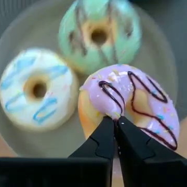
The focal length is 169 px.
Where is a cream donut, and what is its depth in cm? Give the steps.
Location: (35, 88)
Opposite edges: (11, 62), (64, 121)
Size in the image = √((64 − 11)² + (121 − 62)²) = 79 px
Real size ≈ 7.8 cm
Distance from the camera = focal length × real size ÷ size in the image = 169 × 7.8 ÷ 79 = 16.7 cm
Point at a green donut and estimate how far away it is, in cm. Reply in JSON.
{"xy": [98, 35], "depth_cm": 17.0}
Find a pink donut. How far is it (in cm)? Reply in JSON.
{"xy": [133, 106], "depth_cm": 12.2}
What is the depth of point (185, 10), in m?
0.20
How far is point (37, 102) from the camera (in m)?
0.16
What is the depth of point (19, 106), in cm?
15.8
